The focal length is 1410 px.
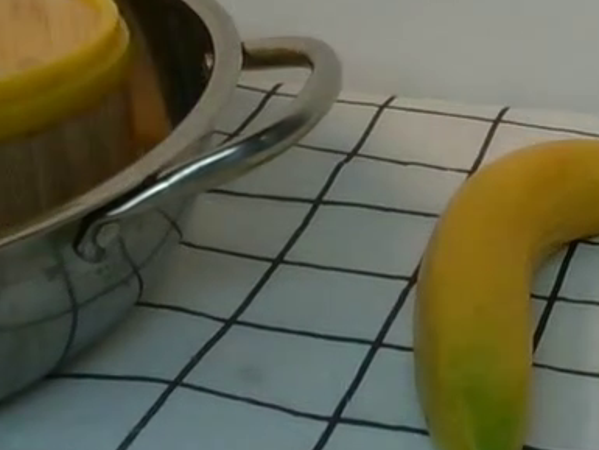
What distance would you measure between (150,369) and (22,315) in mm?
52

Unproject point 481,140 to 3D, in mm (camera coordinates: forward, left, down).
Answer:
(518, -65, -31)

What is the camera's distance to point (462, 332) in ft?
1.195

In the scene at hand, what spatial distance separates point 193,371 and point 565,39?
199 millimetres

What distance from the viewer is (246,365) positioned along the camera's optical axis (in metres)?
0.409

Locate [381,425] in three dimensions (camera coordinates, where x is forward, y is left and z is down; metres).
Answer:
(0.379, -0.021, 0.054)

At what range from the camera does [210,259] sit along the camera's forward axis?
0.463 metres

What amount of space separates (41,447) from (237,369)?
0.182ft

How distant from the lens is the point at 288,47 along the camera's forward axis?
0.435 metres

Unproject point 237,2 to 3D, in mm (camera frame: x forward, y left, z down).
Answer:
(559, 22, -84)

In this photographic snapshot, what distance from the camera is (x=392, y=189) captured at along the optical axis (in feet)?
1.620

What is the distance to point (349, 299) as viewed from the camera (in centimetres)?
43.4

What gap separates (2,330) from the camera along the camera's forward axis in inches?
14.54

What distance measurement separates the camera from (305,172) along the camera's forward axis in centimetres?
50.9

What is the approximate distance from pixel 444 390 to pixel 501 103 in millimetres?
212

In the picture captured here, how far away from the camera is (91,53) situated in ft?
1.306
